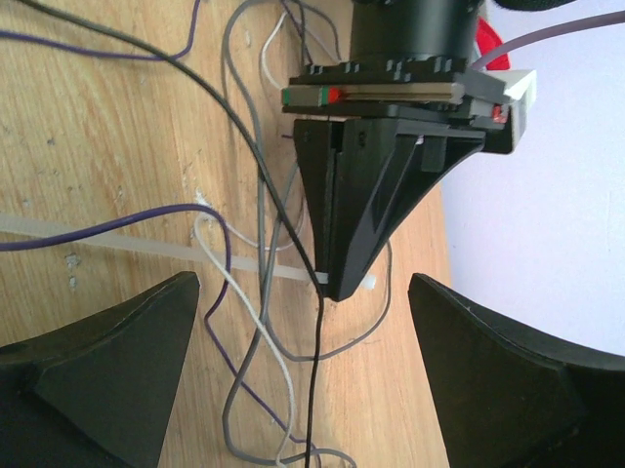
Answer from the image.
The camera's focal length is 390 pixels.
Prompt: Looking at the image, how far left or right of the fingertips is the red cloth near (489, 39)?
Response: It comes to 20.0 centimetres to the right.

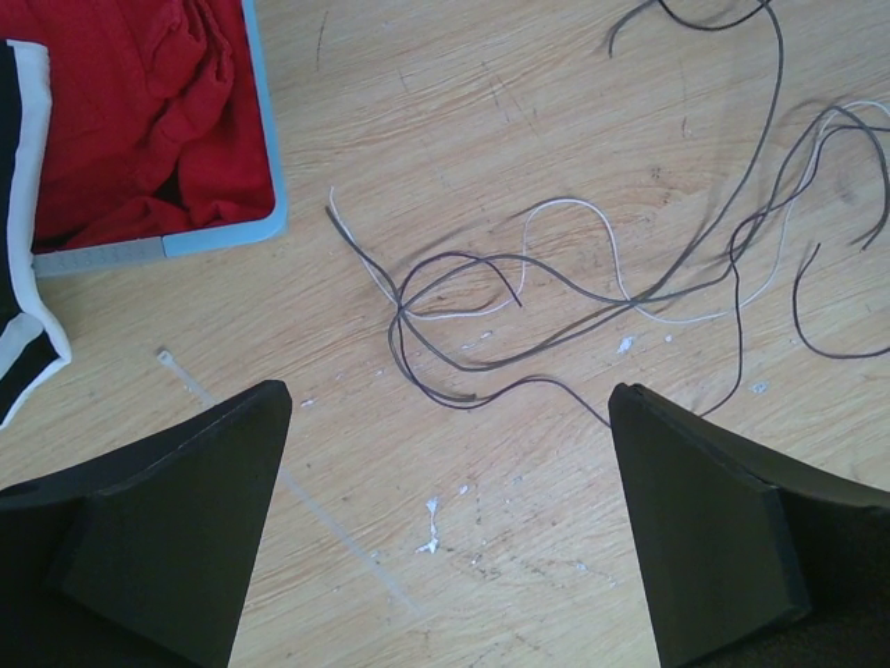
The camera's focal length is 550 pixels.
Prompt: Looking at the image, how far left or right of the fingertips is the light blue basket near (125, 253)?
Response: It comes to 15.4 centimetres to the left.

